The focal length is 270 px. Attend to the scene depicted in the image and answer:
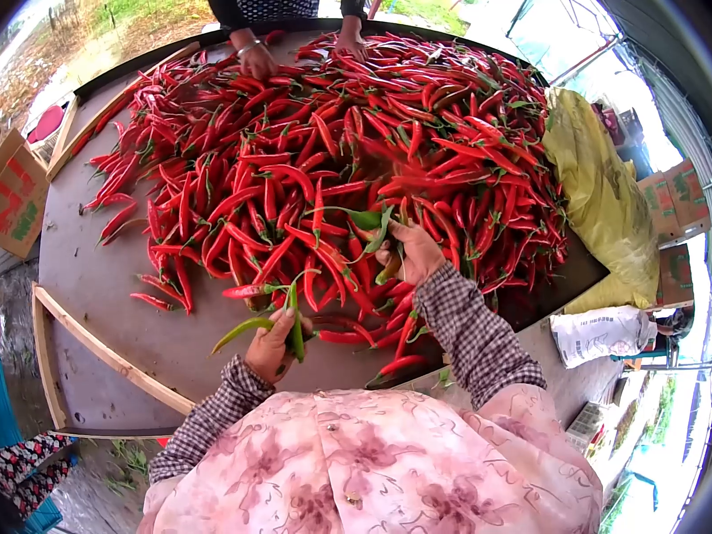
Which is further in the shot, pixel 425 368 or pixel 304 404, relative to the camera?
pixel 425 368

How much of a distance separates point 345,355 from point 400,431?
1.011 ft

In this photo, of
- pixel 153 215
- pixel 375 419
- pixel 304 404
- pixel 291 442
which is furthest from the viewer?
pixel 153 215

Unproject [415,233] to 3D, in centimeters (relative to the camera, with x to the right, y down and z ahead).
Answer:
(8.2, -4.6, 36.8)

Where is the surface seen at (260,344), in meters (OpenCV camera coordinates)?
(-0.130, 0.106, 0.347)

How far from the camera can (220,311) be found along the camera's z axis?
47.6 cm

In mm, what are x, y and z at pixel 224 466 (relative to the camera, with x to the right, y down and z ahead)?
(-132, 204, 201)

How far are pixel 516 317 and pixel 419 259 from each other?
1.353 feet

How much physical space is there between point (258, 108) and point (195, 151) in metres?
0.20

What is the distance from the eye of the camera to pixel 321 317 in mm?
501

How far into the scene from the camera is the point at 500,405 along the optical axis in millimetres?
242

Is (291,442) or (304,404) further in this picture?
(304,404)

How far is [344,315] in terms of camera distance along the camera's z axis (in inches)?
20.38

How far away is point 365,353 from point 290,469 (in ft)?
1.15

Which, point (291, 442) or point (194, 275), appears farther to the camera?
point (194, 275)

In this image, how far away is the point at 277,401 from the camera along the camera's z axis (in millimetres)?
297

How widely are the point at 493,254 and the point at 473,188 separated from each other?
0.15 meters

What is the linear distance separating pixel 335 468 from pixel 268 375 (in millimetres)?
203

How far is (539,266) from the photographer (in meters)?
0.62

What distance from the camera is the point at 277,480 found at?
0.17m

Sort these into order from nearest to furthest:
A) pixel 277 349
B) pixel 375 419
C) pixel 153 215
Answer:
pixel 375 419
pixel 277 349
pixel 153 215

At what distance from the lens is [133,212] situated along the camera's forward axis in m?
0.46

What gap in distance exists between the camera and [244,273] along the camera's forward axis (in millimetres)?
494
